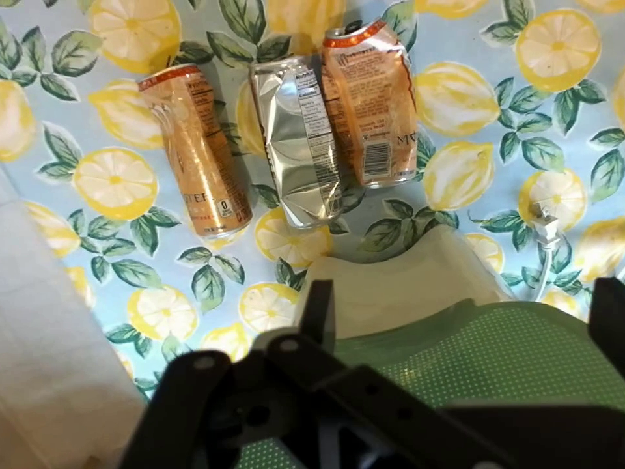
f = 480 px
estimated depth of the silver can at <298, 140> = 437 millimeters
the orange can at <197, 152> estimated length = 152 millimeters
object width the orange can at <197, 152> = 55 millimeters
